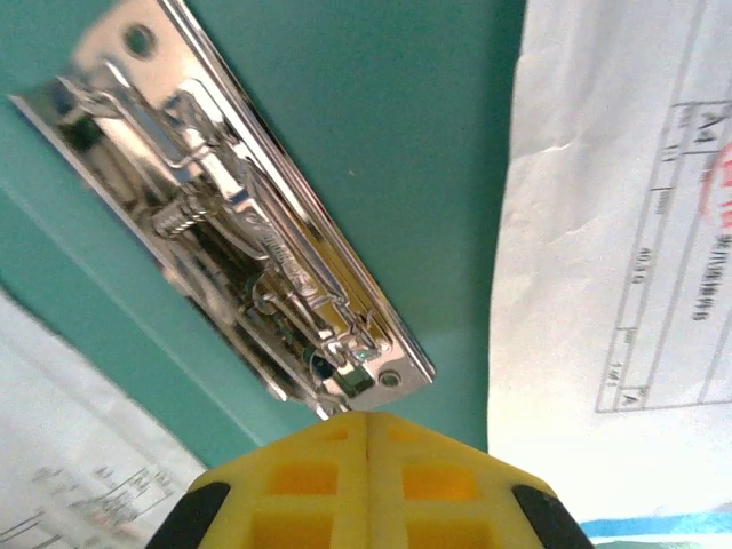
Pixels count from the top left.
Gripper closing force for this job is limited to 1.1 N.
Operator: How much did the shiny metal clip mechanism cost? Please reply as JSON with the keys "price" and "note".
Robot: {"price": null, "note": "The photo can't show what it cost."}
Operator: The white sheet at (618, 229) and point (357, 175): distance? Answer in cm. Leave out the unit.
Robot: 5.6
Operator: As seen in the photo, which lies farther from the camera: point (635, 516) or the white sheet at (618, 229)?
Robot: point (635, 516)
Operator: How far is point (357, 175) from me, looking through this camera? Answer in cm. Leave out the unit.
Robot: 9.1
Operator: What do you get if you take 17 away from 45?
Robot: 28
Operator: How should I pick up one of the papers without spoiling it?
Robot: Hold it gently by an edge and lift slowly so it doesn't crease or tear.
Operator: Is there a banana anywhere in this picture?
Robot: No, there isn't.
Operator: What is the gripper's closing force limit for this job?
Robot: 1.1 N
